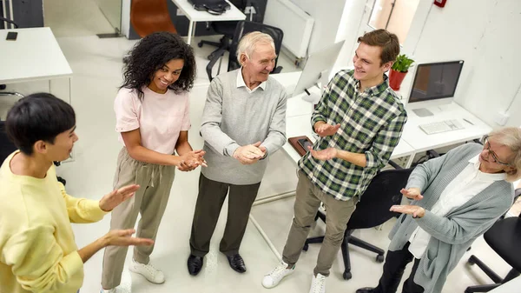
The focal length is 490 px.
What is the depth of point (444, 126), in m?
4.01
